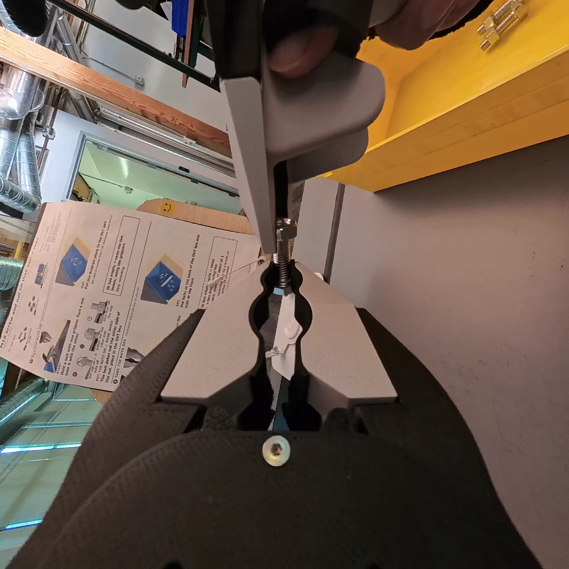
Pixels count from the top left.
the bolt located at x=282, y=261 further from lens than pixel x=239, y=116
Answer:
Yes.
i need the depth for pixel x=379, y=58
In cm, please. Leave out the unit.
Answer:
35.8
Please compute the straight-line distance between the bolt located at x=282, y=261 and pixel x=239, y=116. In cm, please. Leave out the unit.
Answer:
6.8
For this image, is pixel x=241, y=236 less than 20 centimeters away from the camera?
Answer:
No.
